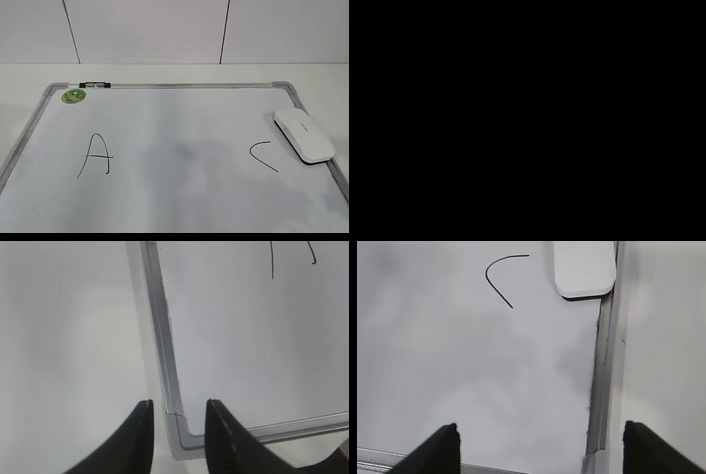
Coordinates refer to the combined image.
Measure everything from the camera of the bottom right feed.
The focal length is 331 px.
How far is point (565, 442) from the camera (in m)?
0.30
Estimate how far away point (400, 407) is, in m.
0.33
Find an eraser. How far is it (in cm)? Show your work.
Location: (585, 258)
Endpoints: (553, 261), (615, 261)
Size in pixels = 615 - 553 = 62 px
Physical size: about 6.2 cm
Depth = focal length * physical size / size in pixels = 331 * 6.2 / 62 = 33.1 cm
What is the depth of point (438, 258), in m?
0.40
